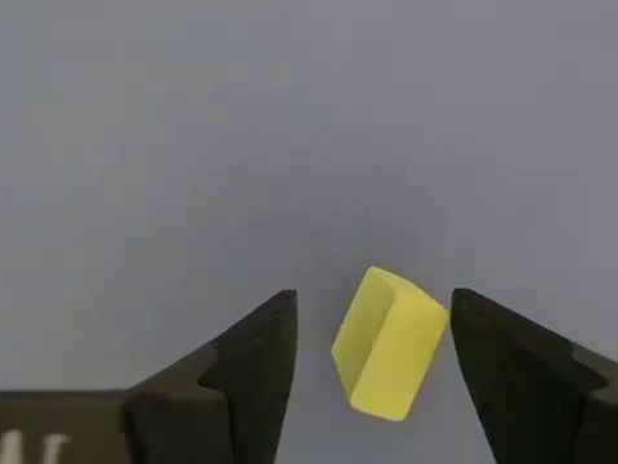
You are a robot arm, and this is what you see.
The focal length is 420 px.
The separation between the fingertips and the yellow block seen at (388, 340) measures 1.6 cm.
